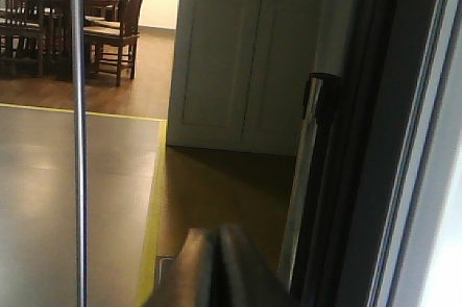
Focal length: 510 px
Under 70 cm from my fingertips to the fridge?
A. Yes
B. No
A
